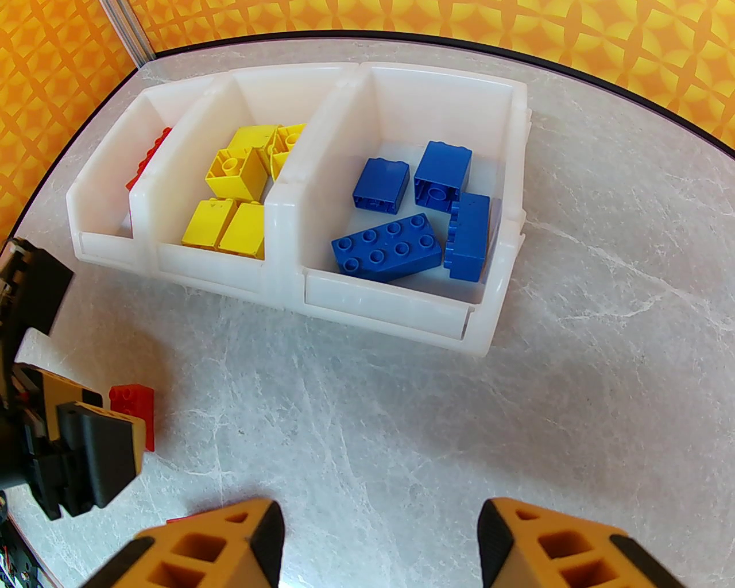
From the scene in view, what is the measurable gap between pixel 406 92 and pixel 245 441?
0.862 ft

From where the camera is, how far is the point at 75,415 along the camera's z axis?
0.15 meters

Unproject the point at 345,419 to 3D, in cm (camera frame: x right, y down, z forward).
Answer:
(-1.5, 6.2, 22.6)

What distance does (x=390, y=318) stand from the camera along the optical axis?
207mm

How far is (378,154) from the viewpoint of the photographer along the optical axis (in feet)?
0.96

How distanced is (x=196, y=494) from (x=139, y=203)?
0.664ft

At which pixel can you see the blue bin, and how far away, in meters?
(481, 322), 0.191 meters

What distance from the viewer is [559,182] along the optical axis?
0.27 meters

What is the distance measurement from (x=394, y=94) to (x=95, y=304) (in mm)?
317

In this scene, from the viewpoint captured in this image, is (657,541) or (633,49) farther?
(633,49)

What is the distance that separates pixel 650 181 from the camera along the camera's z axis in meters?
0.26

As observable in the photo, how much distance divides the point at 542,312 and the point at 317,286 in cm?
14.3

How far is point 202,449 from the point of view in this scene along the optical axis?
229 mm

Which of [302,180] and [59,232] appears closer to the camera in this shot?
[302,180]

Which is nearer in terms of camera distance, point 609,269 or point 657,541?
point 657,541

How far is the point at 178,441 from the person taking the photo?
0.23 meters

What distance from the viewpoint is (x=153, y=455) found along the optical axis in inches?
9.09

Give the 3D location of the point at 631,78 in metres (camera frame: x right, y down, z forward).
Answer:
(0.310, -0.284, 0.303)
